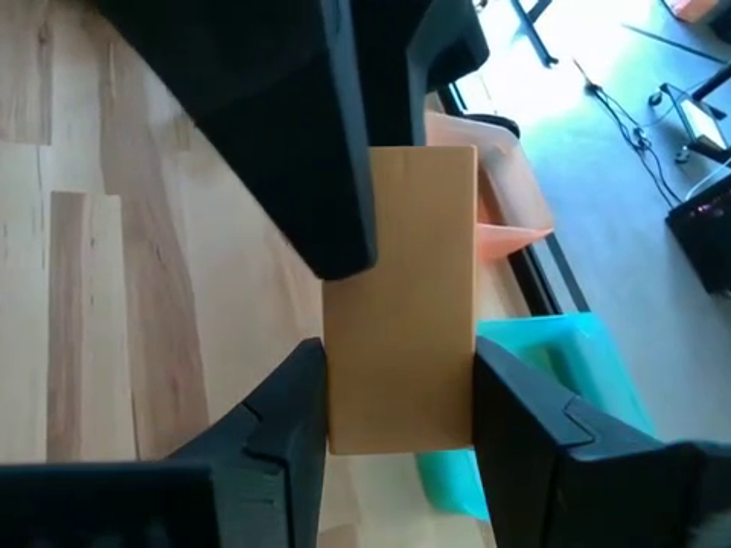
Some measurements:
Q1. Can you see whether the surface at x=235, y=226 or the surface at x=402, y=328 is farther from the camera?
A1. The surface at x=235, y=226.

Q2. By how much does the camera's distance to the surface at x=232, y=184 exceed its distance to the surface at x=332, y=271?
A2. About 0.309 m.

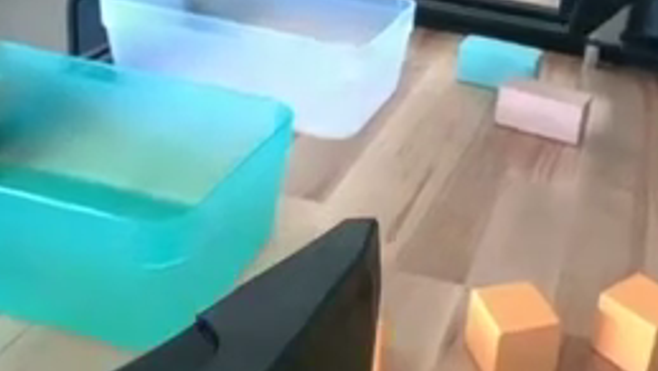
Q3. Can you see whether the surface at x=430, y=77 or the surface at x=349, y=92 is farther from the camera?
A3. The surface at x=430, y=77.

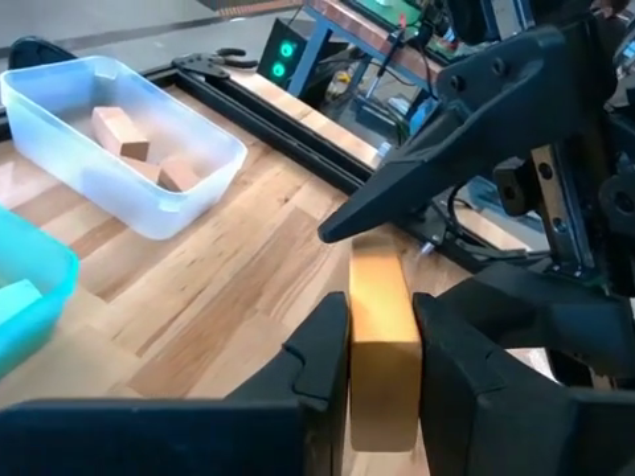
Q4. Can you see whether the surface at x=363, y=180 or the surface at x=384, y=393 is farther from the camera?
A4. The surface at x=363, y=180.

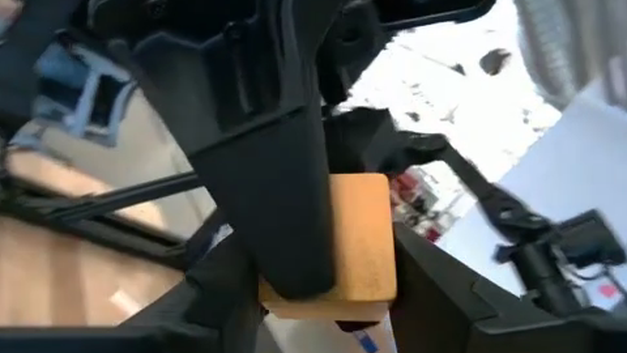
Q5. Can you see whether the surface at x=593, y=16 or the surface at x=239, y=300 is farther from the camera?
A5. The surface at x=593, y=16.

